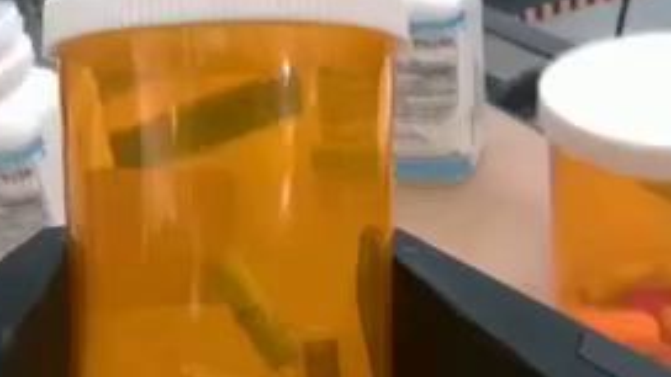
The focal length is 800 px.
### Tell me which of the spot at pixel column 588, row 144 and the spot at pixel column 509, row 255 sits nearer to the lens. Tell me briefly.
The spot at pixel column 588, row 144 sits closer.

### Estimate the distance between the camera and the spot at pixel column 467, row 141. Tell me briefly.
About 26.4 centimeters from the camera.

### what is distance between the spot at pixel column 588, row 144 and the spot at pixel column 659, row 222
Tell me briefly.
1.9 centimeters

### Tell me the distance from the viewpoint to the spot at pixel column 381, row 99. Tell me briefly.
Roughly 10.0 centimeters from the viewpoint.

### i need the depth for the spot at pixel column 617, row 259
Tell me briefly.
The depth is 16.9 centimeters.

